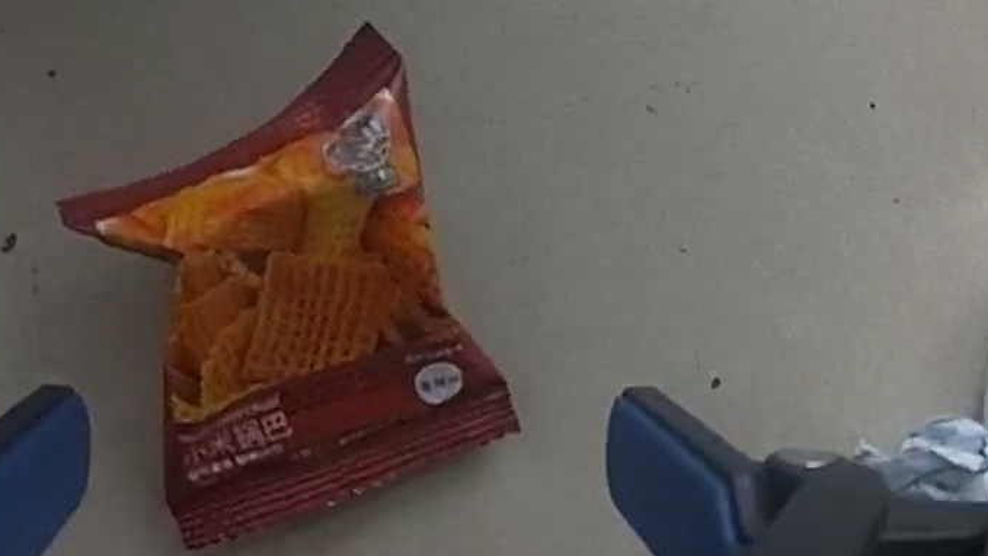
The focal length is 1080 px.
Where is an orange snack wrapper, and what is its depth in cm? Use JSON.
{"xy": [317, 367], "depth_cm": 17.1}
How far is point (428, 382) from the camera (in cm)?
17.6
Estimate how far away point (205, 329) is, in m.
0.166
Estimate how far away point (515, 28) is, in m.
0.192
